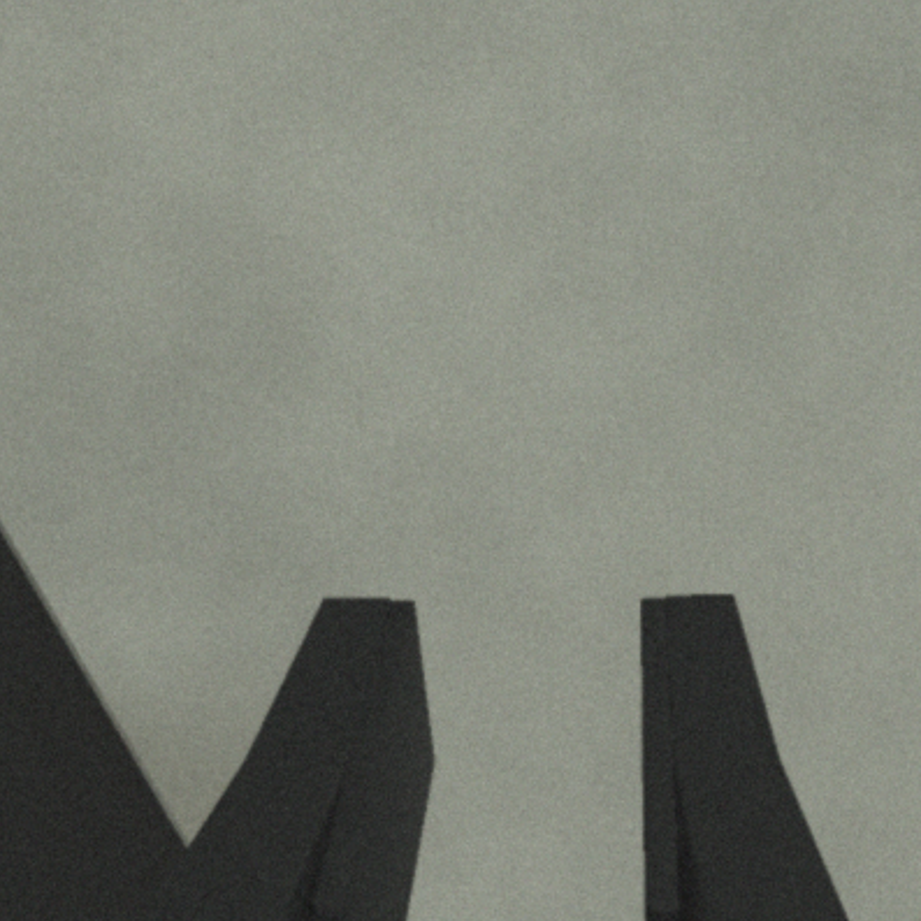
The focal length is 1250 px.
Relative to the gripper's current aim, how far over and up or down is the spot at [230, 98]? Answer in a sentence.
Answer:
You point straight at the spot at [230, 98] after moving 0.041 meters left and 0.040 meters up.
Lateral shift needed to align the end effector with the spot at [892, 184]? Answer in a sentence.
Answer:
With respect to the gripper tips, the lateral displacement of the spot at [892, 184] is 0.044 meters right.
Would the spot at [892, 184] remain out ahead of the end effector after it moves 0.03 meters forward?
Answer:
Yes
